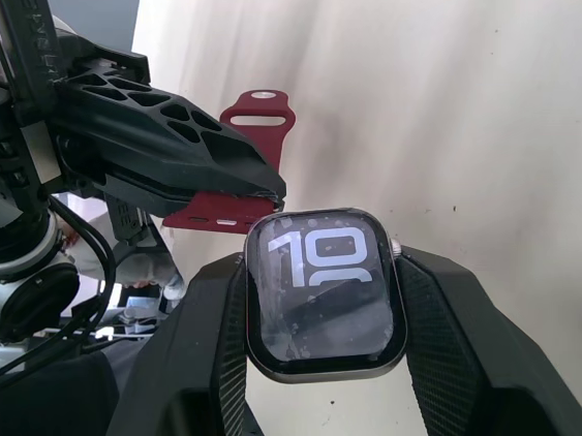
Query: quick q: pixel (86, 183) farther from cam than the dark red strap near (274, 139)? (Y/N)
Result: N.
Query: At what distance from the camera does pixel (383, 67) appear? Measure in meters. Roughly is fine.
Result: 0.16 m.
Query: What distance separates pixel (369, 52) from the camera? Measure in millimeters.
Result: 171 mm.
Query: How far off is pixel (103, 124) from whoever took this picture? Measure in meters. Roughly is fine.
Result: 0.11 m.
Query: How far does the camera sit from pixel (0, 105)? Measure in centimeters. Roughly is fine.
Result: 11 cm.
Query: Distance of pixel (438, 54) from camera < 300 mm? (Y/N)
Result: Y.
